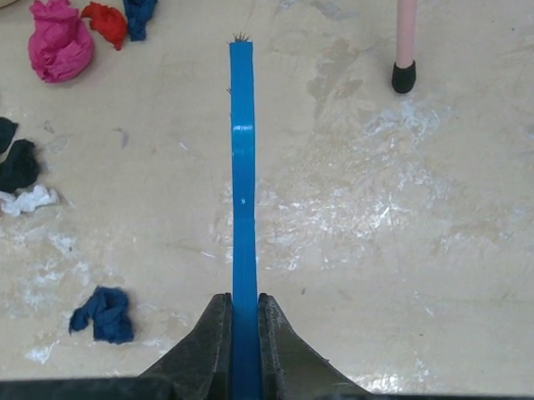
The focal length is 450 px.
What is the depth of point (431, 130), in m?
0.384
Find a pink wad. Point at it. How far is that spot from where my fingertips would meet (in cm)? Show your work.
Where the fingertips would meet: pixel (244, 329), depth: about 14.8 cm
Pink wad: pixel (59, 41), depth: about 37.6 cm
Forward = object depth - fingertip depth = 37.6 - 14.8 = 22.8 cm
Right of the fingertips: about -16.1 cm
Down from the fingertips: about -20.5 cm
Straight-line distance = sqrt(forward^2 + right^2 + down^2) = sqrt(22.8^2 + (-16.1)^2 + (-20.5)^2) = 34.6 cm
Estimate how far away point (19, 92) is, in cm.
40.2
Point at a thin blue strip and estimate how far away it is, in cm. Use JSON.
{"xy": [240, 76], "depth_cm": 14.9}
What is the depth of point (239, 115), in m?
0.144
